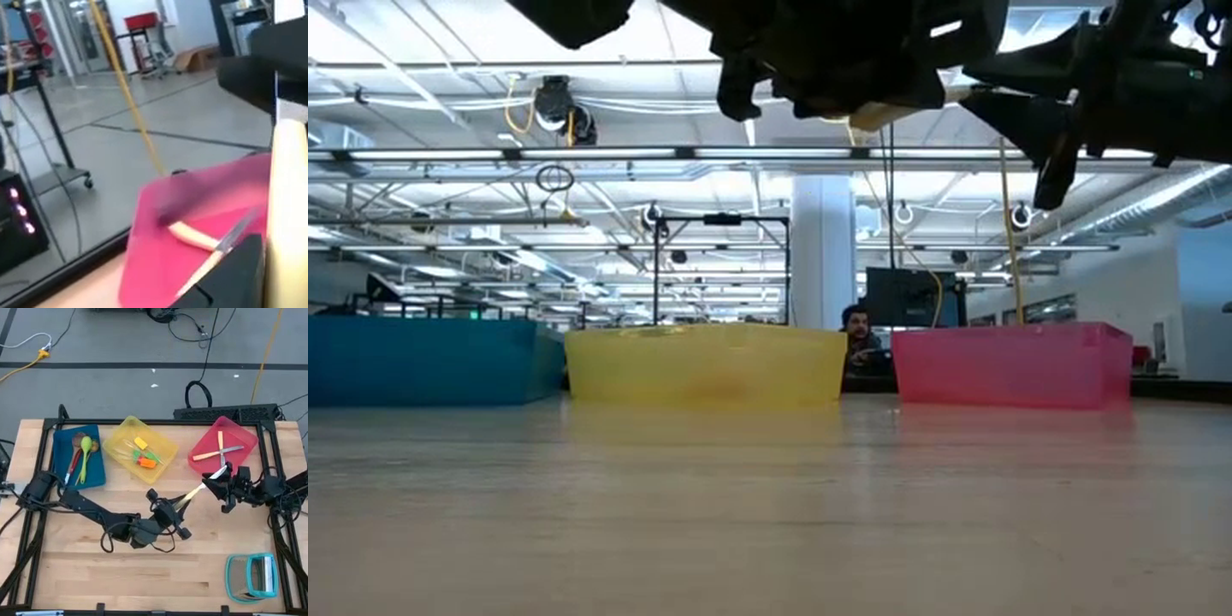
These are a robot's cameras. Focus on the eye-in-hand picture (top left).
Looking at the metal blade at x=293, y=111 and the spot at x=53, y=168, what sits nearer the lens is the metal blade at x=293, y=111.
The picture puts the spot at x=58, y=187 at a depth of 11.7 feet.
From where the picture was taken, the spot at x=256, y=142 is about 11.1 feet away.
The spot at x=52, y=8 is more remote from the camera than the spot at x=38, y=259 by 10.2 feet.
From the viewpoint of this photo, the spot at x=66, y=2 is 18.9 feet away.
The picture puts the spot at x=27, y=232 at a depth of 8.7 feet.
